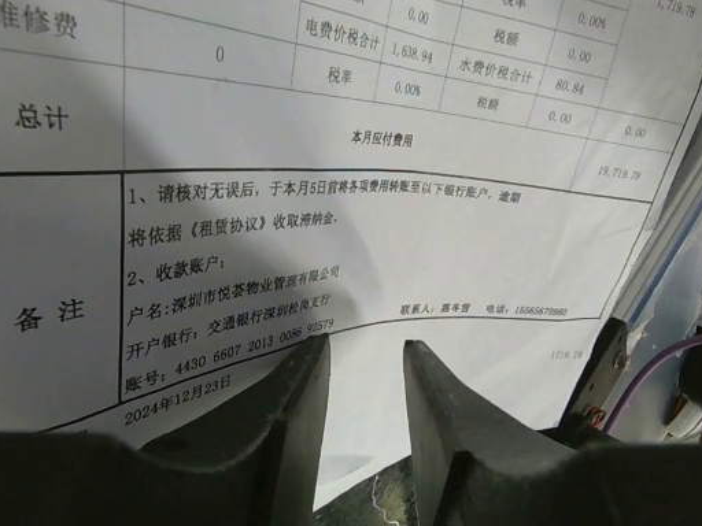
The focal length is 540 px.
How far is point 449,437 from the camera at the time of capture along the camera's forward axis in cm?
7.6

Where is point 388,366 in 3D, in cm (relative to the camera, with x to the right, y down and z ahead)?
(1.3, 3.4, 17.5)

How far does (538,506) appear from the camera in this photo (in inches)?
1.71

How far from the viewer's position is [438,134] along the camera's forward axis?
15.0 centimetres

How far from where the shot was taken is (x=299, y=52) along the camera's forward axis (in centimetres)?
11.3

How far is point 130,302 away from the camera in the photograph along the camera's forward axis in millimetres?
107

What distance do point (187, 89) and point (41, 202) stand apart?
3.2 cm

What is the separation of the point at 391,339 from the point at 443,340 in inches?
1.13

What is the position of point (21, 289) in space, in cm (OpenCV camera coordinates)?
(-5.6, 0.5, 9.2)

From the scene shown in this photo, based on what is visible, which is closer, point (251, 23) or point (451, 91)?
point (251, 23)

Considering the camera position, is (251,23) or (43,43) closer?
(43,43)

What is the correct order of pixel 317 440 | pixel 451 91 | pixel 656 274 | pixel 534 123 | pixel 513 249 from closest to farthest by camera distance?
pixel 317 440 → pixel 451 91 → pixel 534 123 → pixel 513 249 → pixel 656 274

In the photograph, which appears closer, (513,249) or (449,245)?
(449,245)

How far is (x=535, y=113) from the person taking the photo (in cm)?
16.8

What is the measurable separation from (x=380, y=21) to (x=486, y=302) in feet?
0.358

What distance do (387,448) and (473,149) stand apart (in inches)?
4.37

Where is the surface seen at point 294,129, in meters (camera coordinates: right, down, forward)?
(-0.012, -0.029, 0.119)

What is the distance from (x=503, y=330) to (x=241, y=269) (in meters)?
0.124

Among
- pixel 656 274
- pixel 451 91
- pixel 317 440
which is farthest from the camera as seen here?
pixel 656 274

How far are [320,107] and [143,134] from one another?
41 millimetres

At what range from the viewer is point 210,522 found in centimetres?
5.0

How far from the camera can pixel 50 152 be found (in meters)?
0.088

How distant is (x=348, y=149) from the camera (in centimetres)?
13.2
